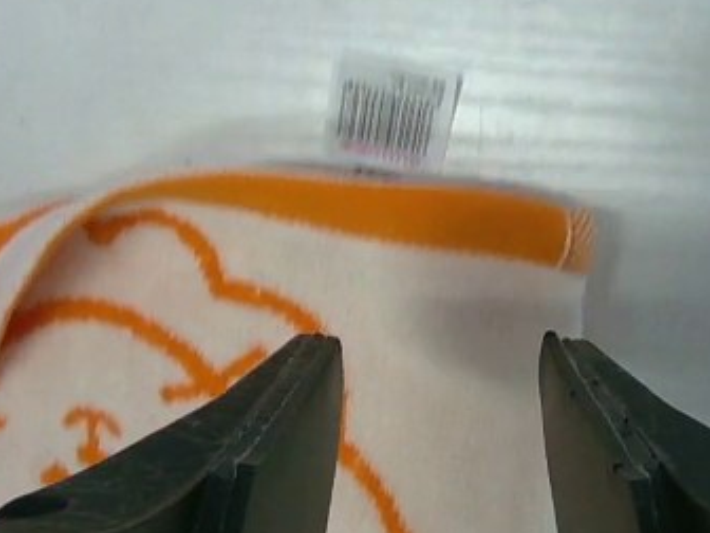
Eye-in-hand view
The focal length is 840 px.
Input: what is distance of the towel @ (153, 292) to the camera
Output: The distance between the lens and the towel @ (153, 292) is 22.4 centimeters.
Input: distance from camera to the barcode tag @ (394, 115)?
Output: Relative to the camera, the barcode tag @ (394, 115) sits at a depth of 18.8 centimeters.
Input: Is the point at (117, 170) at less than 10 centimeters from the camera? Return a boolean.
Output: False
